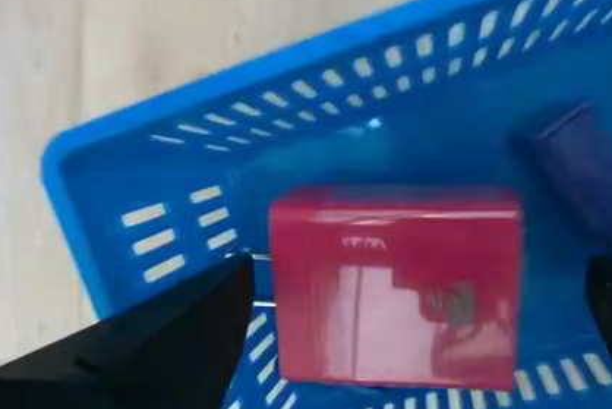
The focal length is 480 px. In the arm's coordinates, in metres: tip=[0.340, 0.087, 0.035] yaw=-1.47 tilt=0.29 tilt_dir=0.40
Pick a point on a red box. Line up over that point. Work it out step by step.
Red box: at (396, 257)
Going straight down, the gripper lands at: (419, 267)
Error right in the image ~ -0.006 m
Error up in the image ~ 0.002 m
Image right, in the arm's axes = (cos(yaw), sin(yaw)) = (cos(-1.47), sin(-1.47)) = (0.101, -0.995)
Image up, in the arm's axes = (-sin(yaw), cos(yaw)) = (0.995, 0.101)
Move = error right * image right + error up * image up = -0.006 * (0.101, -0.995) + 0.002 * (0.995, 0.101) = (0.001, 0.006) m
Goal = tip + move = (0.340, 0.087) + (0.001, 0.006) = (0.341, 0.093) m
Distance to move = sqrt(0.001**2 + 0.006**2) = 0.006 m
Lined up before the move (within 0.02 m)? 0.006 < 0.02, so yes
